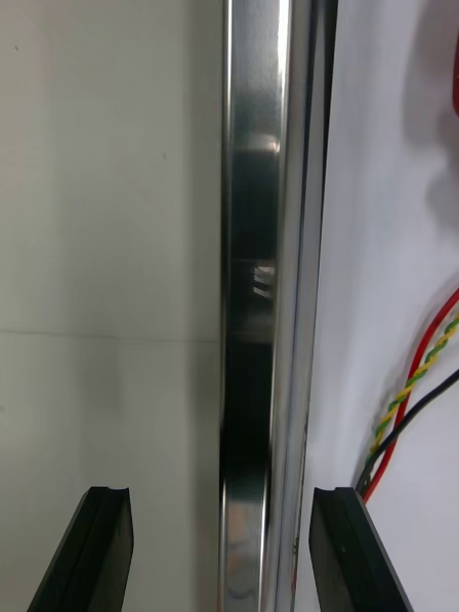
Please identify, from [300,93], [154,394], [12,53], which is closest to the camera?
[300,93]

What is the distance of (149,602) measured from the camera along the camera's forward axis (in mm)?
146

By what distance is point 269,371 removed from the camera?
83mm

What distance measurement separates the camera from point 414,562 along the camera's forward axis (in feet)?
0.437

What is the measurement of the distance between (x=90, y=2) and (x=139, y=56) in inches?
0.61

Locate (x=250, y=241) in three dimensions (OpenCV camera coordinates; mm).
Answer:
(4, -12, 76)

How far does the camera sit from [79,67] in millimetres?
95

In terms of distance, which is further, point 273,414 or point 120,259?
point 120,259

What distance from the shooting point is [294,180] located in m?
0.074

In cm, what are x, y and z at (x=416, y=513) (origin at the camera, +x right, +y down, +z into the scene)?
(5.9, 6.5, 12.7)

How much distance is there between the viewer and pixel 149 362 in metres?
0.117

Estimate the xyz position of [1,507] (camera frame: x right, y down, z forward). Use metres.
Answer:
(-0.078, 0.069, 0.136)

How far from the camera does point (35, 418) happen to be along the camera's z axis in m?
0.125

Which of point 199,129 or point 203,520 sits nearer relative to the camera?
point 199,129

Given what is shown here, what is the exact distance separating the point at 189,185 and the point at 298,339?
47 millimetres

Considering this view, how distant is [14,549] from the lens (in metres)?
0.141

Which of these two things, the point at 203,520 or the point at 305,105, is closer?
the point at 305,105

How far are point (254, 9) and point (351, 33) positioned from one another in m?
0.034

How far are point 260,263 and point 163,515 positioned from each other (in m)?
0.100

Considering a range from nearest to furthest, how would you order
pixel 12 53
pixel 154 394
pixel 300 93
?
1. pixel 300 93
2. pixel 12 53
3. pixel 154 394

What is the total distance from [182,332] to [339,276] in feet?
0.148

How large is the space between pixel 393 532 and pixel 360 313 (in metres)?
0.076

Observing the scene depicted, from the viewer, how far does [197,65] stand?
94mm
